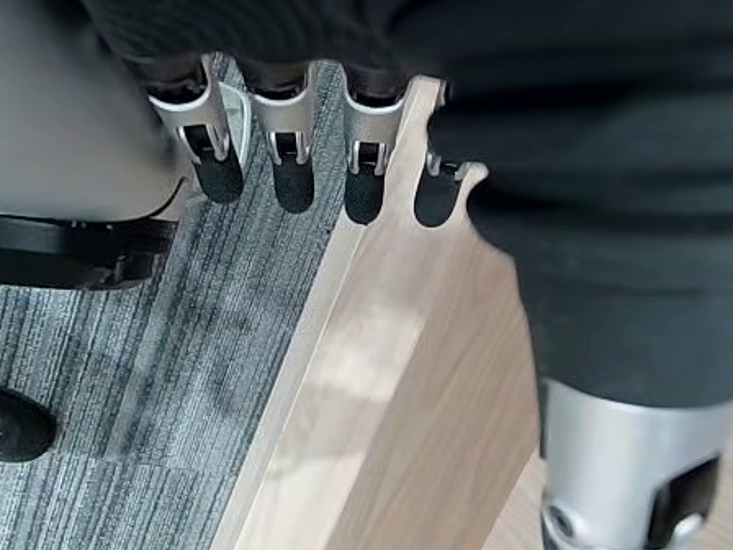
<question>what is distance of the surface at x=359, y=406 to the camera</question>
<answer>496 mm</answer>
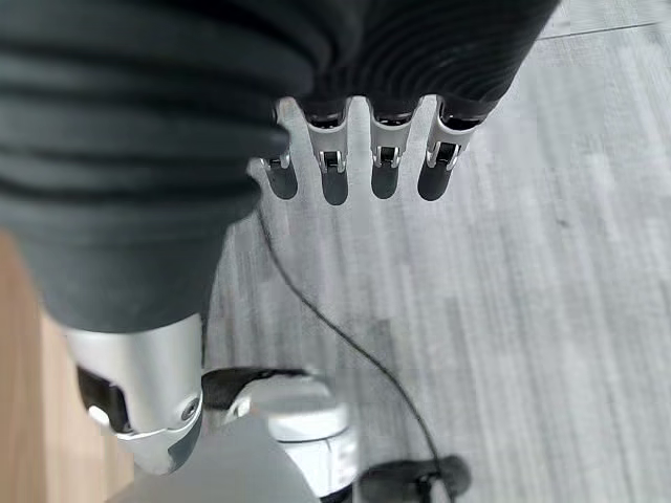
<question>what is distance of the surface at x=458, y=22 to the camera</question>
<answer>65 mm</answer>
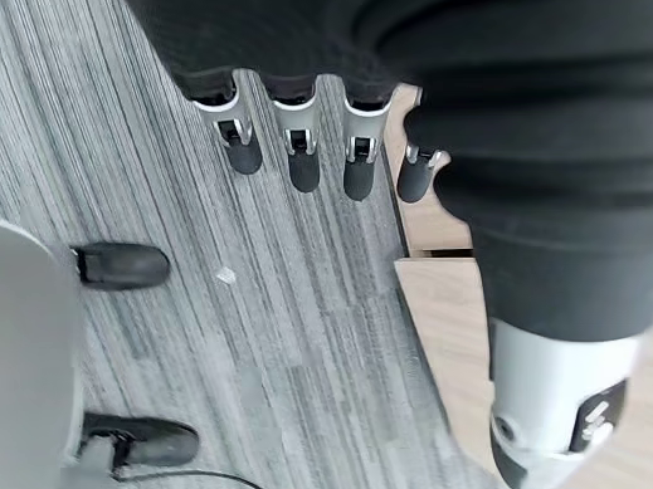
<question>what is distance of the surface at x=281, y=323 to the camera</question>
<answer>653 mm</answer>
